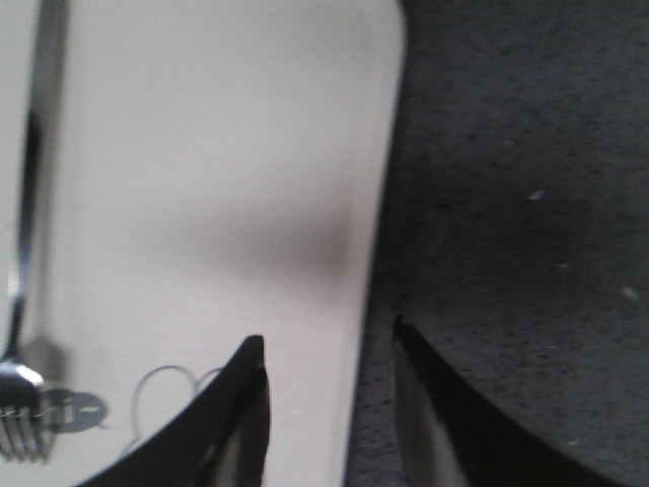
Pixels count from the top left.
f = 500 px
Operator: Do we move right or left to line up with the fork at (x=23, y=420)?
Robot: left
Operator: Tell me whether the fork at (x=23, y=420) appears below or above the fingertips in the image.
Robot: below
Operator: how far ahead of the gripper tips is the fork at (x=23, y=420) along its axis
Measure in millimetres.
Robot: 63 mm
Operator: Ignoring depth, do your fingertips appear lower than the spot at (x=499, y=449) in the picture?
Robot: no
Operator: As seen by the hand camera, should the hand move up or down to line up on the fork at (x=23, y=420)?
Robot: down
